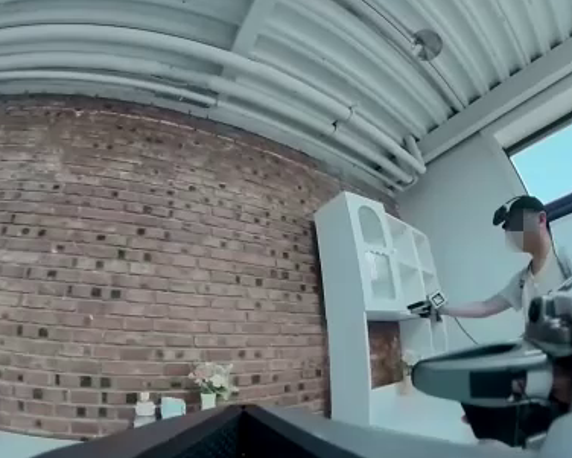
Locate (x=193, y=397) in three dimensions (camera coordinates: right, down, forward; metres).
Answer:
(-0.339, 0.650, 0.678)

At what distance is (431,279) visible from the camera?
1.597 metres

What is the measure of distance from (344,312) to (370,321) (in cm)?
51.2

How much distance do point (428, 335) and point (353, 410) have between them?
29.20 inches

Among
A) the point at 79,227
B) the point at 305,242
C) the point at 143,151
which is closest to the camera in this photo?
the point at 79,227

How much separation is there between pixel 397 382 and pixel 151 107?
240.0cm

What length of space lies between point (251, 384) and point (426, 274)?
1.421 m

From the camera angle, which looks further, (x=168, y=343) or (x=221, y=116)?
(x=221, y=116)

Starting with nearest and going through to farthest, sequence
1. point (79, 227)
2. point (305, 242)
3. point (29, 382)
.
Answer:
point (29, 382) < point (79, 227) < point (305, 242)

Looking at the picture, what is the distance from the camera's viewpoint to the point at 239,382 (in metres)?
0.809

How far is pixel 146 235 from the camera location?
88.4 cm

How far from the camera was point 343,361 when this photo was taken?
3.198ft

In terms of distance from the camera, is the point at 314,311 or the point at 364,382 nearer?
the point at 364,382

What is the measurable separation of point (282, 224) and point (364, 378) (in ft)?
2.941

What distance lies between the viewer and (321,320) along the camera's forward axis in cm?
120.2

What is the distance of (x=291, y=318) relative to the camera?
1.099 m

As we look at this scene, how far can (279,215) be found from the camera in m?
1.367

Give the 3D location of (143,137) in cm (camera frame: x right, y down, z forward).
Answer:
(-74.2, -54.2, 111.1)

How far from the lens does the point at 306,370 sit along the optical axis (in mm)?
1013

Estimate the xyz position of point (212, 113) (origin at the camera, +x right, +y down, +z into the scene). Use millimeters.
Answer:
(-440, -766, 1419)

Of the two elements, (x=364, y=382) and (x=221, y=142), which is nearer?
(x=364, y=382)

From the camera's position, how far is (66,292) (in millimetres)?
592

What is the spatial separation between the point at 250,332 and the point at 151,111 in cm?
139.7
